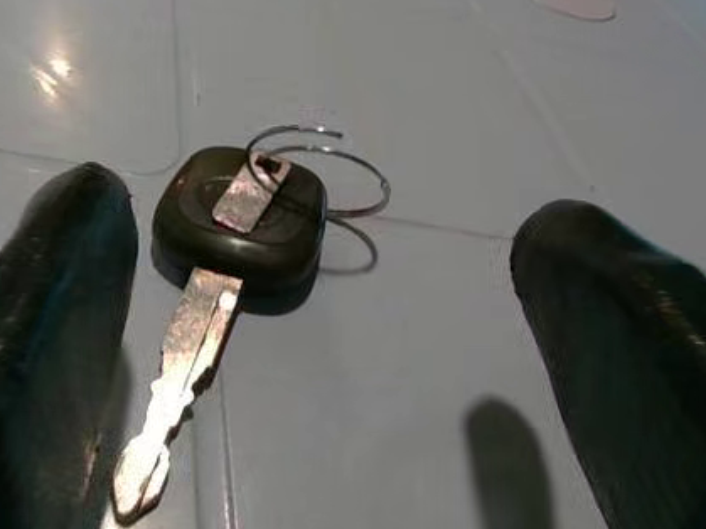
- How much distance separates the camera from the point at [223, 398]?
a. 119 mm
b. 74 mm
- a
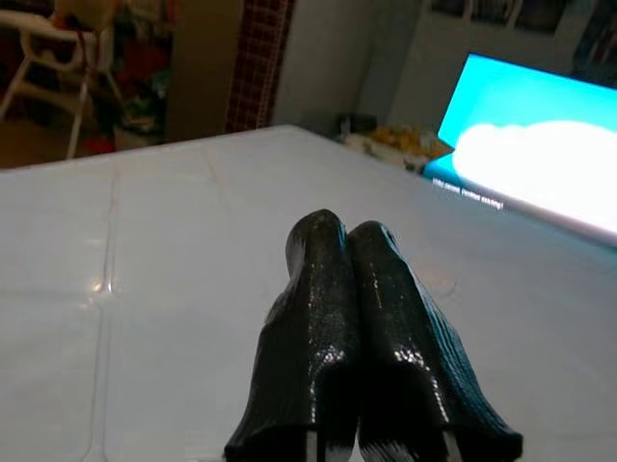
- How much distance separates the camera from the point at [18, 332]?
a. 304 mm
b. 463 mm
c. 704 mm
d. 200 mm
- d
